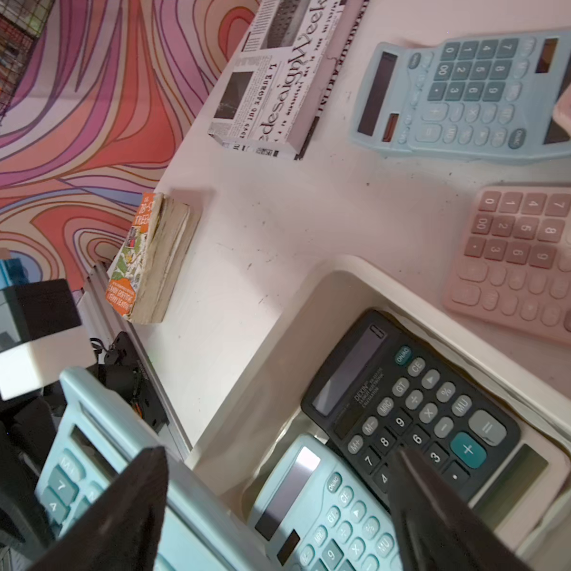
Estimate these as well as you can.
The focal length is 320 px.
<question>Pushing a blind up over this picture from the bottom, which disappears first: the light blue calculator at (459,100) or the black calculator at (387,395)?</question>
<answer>the black calculator</answer>
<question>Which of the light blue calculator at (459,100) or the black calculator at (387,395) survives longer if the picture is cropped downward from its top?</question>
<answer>the black calculator</answer>
